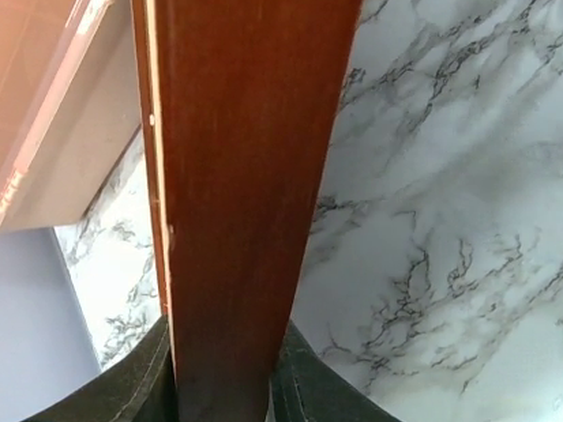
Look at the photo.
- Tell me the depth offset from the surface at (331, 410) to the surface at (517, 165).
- 0.227 metres.
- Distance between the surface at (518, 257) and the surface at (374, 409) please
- 0.250 metres.
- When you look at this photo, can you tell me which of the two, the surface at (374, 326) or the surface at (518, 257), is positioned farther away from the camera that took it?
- The surface at (374, 326).
